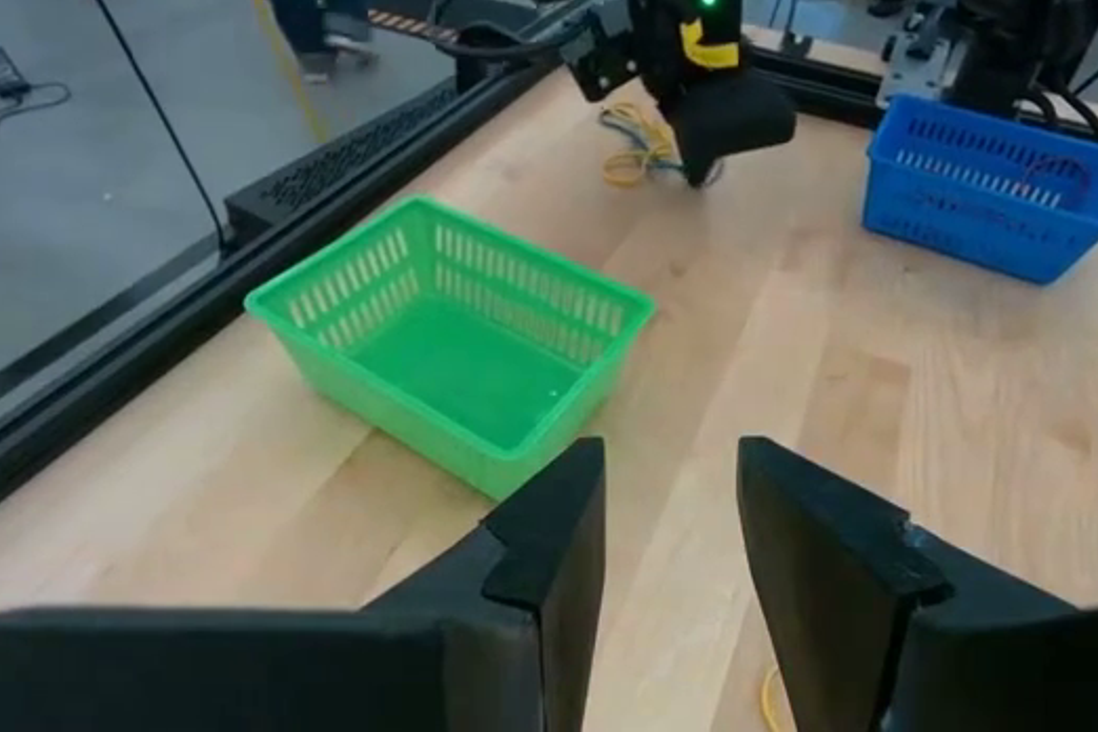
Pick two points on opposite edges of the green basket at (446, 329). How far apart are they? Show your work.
Physical span ≈ 11.3 cm
Edge pixels: (379, 425), (498, 232)
Apparent span = √((498 − 379)² + (425 − 232)²) = 227 px
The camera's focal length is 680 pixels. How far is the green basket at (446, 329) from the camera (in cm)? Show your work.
Depth = focal length × physical span ÷ apparent span = 680 × 11.3 ÷ 227 = 33.9 cm
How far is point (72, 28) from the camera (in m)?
2.74
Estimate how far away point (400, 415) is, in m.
0.28
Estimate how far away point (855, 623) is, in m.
0.07
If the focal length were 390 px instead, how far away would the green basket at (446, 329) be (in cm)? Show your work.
Depth = focal length × physical span ÷ apparent span = 390 × 11.3 ÷ 227 = 19.4 cm
